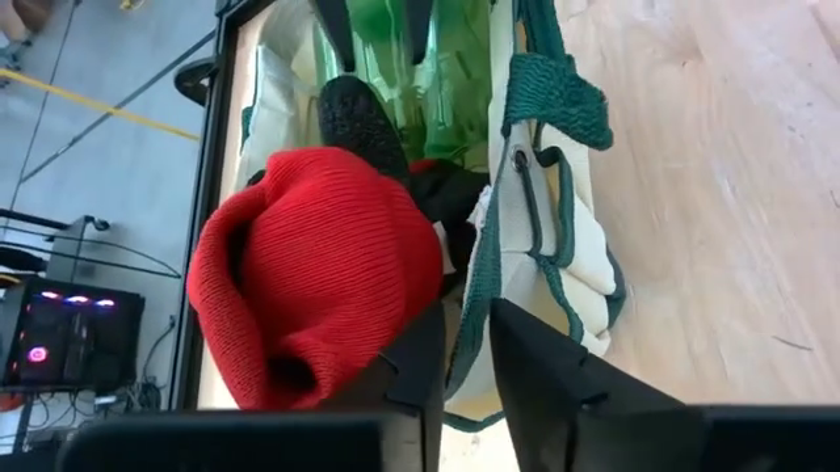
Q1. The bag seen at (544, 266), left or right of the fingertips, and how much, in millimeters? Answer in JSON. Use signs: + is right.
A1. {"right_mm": 27}

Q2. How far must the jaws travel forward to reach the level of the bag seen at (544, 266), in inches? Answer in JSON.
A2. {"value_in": 1.0}

